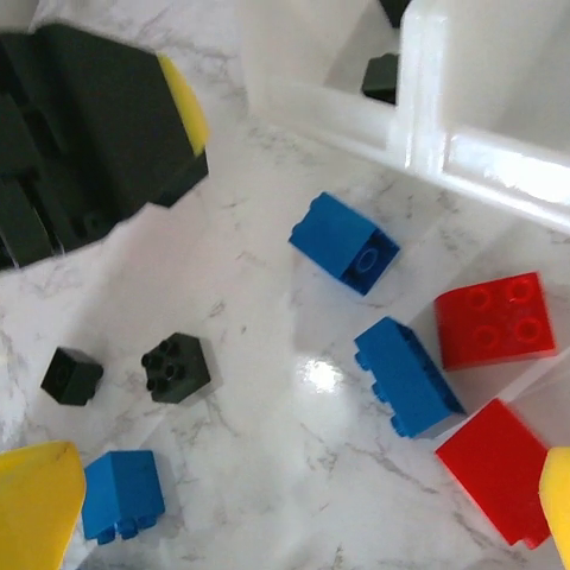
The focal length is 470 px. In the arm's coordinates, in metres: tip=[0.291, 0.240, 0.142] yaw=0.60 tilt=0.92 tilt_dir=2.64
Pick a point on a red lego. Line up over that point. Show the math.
Red lego: at (493, 456)
Where the gripper would land: (449, 466)
Gap right in the image ≈ 0.016 m
Gap up in the image ≈ 0.004 m
Image right, in the arm's axes = (cos(yaw), sin(yaw)) = (cos(0.60), sin(0.60)) = (0.825, 0.565)
Image up, in the arm's axes = (-sin(yaw), cos(yaw)) = (-0.565, 0.825)
Move = gap right * image right + gap up * image up = 0.016 * (0.825, 0.565) + 0.004 * (-0.565, 0.825) = (0.011, 0.012) m
Target = tip + move = (0.291, 0.240) + (0.011, 0.012) = (0.302, 0.252) m
Length of the move = sqrt(0.011^2 + 0.012^2) = 0.016 m
Lined up before moving (within 0.02 m)? 0.016 < 0.02, so yes
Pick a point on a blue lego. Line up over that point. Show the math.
Blue lego: at (335, 236)
Where the gripper would land: (449, 466)
Gap right in the image ≈ -0.044 m
Gap up in the image ≈ 0.103 m
Image right, in the arm's axes = (cos(yaw), sin(yaw)) = (cos(0.60), sin(0.60)) = (0.825, 0.565)
Image up, in the arm's axes = (-sin(yaw), cos(yaw)) = (-0.565, 0.825)
Move = gap right * image right + gap up * image up = -0.044 * (0.825, 0.565) + 0.103 * (-0.565, 0.825) = (-0.094, 0.060) m
Target = tip + move = (0.291, 0.240) + (-0.094, 0.060) = (0.197, 0.300) m
Length of the move = sqrt((-0.094)^2 + 0.060^2) = 0.112 m
Lined up before moving (within 0.02 m)? 0.112 >= 0.02, so no
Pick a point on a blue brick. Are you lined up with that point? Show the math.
Blue brick: at (124, 505)
Where the gripper would land: (449, 466)
Gap right in the image ≈ -0.180 m
Gap up in the image ≈ -0.021 m
Image right, in the arm's axes = (cos(yaw), sin(yaw)) = (cos(0.60), sin(0.60)) = (0.825, 0.565)
Image up, in the arm's axes = (-sin(yaw), cos(yaw)) = (-0.565, 0.825)
Move = gap right * image right + gap up * image up = -0.180 * (0.825, 0.565) + (-0.021) * (-0.565, 0.825) = (-0.137, -0.119) m
Target = tip + move = (0.291, 0.240) + (-0.137, -0.119) = (0.154, 0.121) m
Length of the move = sqrt((-0.137)^2 + (-0.119)^2) = 0.181 m
Lined up (within 0.02 m)? 0.181 >= 0.02, so no
